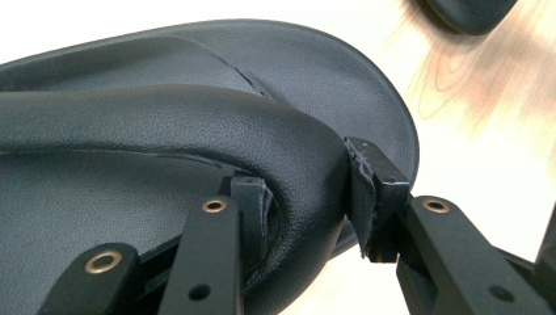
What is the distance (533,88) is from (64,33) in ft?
1.106

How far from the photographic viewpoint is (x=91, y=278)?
0.158 feet

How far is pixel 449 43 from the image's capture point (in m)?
0.221

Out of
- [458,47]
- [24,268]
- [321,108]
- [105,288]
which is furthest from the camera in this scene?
[458,47]

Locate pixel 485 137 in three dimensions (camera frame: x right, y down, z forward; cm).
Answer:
(15.5, -1.5, 21.1)

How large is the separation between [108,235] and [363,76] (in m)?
0.140

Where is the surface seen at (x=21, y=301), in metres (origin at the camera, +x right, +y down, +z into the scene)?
(-0.093, 0.052, 0.102)

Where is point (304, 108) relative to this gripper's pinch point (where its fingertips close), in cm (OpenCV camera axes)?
(0.3, -2.6, 2.7)

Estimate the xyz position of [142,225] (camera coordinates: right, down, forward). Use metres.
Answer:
(-0.052, 0.026, 0.109)

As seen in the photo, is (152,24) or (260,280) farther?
(152,24)

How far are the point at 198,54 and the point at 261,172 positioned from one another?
7.9 centimetres

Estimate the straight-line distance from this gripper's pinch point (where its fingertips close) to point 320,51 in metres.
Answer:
0.064

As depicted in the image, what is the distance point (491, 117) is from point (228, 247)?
24.2 centimetres

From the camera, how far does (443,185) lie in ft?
0.626

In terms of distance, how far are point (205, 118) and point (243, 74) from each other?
62mm

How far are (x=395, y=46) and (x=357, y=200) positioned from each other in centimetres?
16.3

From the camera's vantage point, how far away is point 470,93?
0.216m

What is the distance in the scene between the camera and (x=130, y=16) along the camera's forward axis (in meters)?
0.155

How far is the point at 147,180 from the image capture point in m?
0.110

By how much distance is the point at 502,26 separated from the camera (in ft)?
0.801

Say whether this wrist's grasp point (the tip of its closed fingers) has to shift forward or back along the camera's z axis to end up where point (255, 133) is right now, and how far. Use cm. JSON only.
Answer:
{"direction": "back", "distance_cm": 3.4}

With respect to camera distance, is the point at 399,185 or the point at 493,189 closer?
the point at 399,185

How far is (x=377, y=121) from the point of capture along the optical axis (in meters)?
0.151

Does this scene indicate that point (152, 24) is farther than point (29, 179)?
Yes

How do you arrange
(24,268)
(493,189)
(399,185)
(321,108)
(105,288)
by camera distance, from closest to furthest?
1. (105,288)
2. (399,185)
3. (24,268)
4. (321,108)
5. (493,189)

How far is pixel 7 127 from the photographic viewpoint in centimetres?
7.6

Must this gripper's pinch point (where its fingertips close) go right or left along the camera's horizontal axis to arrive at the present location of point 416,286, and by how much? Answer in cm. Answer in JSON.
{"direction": "right", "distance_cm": 2.0}
